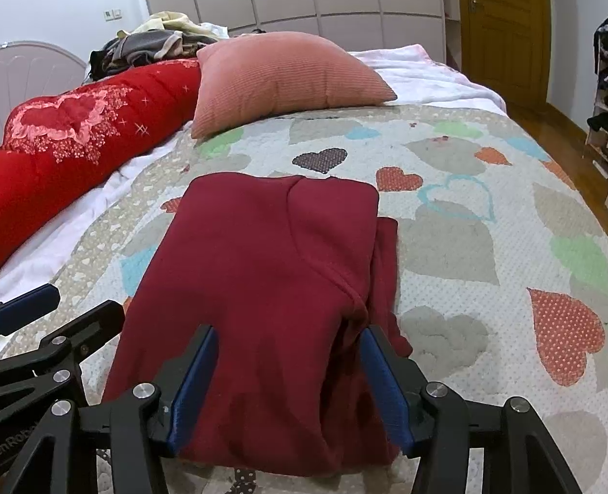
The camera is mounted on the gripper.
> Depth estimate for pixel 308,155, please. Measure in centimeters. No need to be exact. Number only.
43
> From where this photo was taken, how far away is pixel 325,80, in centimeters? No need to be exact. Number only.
52
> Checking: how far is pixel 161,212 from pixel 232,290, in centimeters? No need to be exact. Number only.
26
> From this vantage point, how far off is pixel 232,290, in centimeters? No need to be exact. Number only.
18
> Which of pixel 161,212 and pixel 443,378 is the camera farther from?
pixel 161,212
